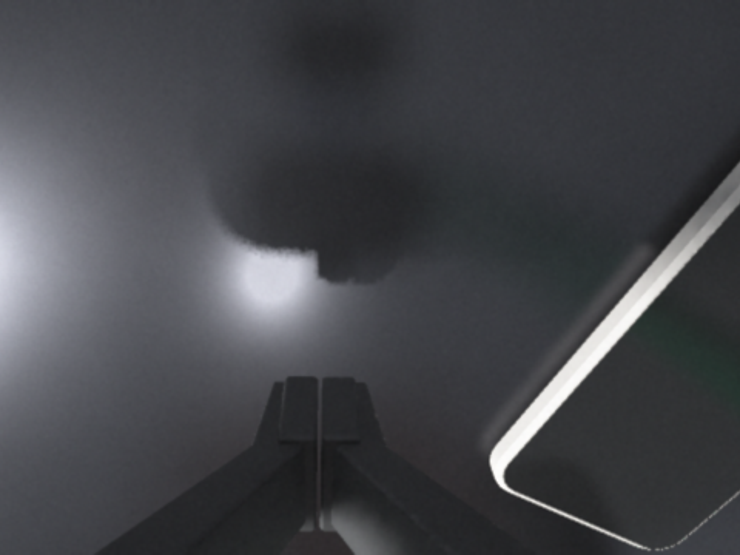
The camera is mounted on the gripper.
Measured from the camera, the farther of the phone at (696, 356) and the point at (723, 87) is the phone at (696, 356).
The camera's distance to the point at (581, 333) comes out to 0.144 m.
Seen from the camera, of the point at (165, 117) and the point at (608, 313) the further one is the point at (608, 313).
From the lens, the point at (737, 125) is about 0.123 m away.
